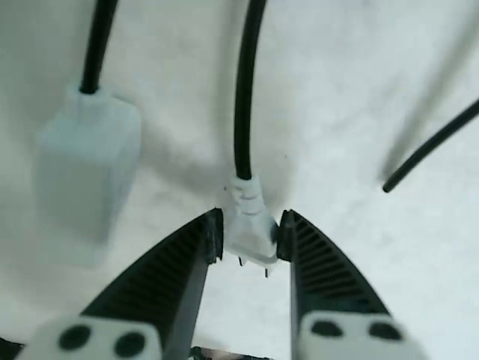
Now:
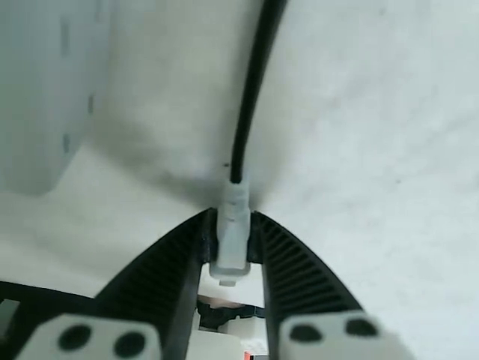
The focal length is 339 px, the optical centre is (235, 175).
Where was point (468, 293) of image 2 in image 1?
[424, 330]
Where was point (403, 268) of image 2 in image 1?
hidden
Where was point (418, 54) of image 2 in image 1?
[316, 170]
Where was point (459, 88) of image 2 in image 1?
[348, 186]
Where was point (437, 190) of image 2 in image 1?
[362, 248]
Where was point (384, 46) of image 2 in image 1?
[295, 167]
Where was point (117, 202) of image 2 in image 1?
hidden
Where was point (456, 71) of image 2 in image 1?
[343, 178]
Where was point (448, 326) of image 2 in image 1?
out of view
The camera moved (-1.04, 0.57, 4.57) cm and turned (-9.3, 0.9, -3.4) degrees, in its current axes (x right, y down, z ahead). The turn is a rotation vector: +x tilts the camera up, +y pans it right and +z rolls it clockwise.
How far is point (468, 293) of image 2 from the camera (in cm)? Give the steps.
Same point in image 1: (424, 330)
Lens distortion: small
Corrected for the turn = (424, 330) rotated by (9.3, -0.9, 3.4) degrees = (399, 276)
Shift in x = 399 − 468 = -69 px
Pixels from centre = 399 − 235 = 164 px
Depth = (focal length × move right − pixels from centre × move ahead) ÷ shift = (339 × (-1.04) − 164 × 4.57) ÷ (-69) = (-352.56 − 749.48) ÷ (-69) = -1102.04 ÷ (-69) = 16.0 cm
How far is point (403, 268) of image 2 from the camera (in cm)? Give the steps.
Same point in image 1: hidden, so can't triangulate
Depth by eye ≈ 14.7 cm
